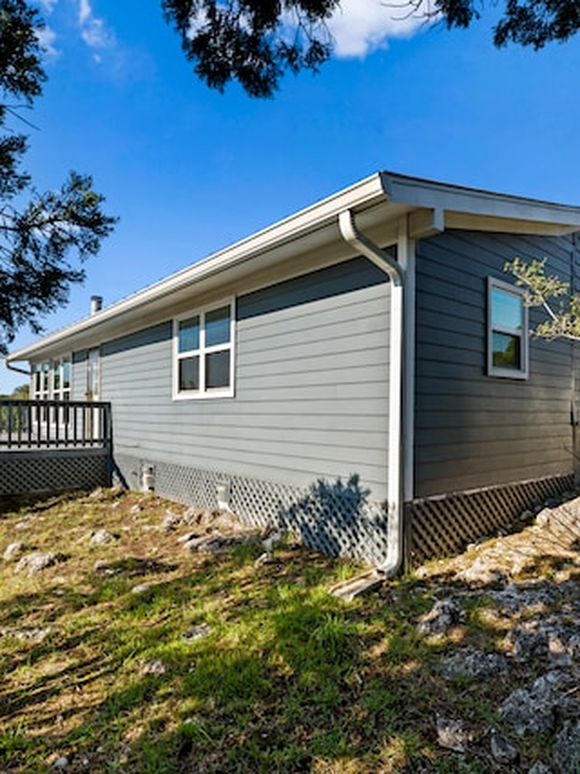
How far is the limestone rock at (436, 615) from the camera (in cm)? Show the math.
Endpoints: (423, 634), (455, 602)
Actual size ~ 32.9 cm
Apparent size = sqrt((455 - 423)**2 + (634 - 602)**2) = 45 px
Focal length ~ 470 px
Depth = focal length * actual size / apparent size = 470 * 32.9 / 45 = 343.6 cm
